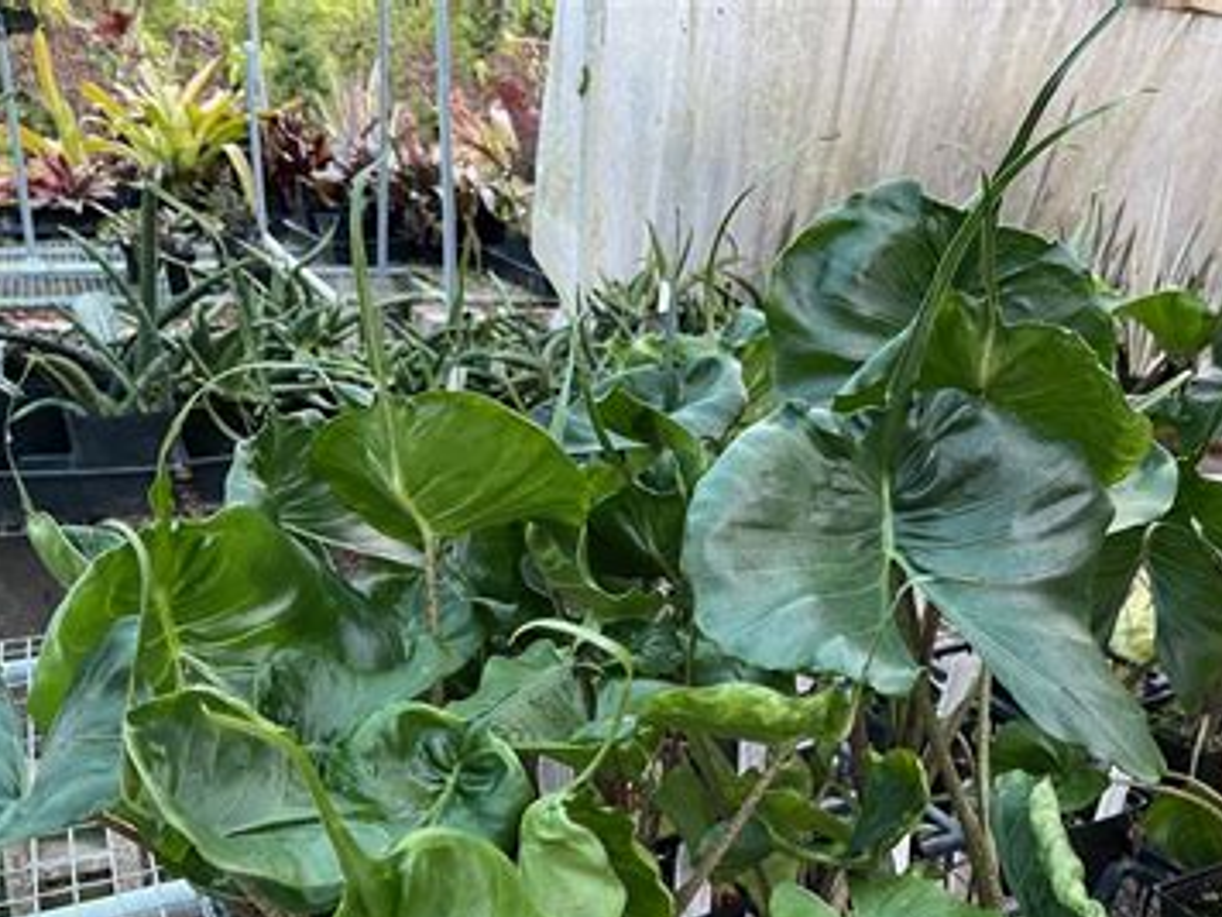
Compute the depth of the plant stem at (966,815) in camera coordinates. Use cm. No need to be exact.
approx. 121 centimetres
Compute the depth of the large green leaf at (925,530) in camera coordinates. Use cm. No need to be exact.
approx. 106 centimetres
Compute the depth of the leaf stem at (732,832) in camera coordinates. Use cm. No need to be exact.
approx. 106 centimetres
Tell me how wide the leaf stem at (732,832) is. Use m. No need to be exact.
approx. 0.01 metres
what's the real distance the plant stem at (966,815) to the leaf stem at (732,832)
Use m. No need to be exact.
approx. 0.20 metres
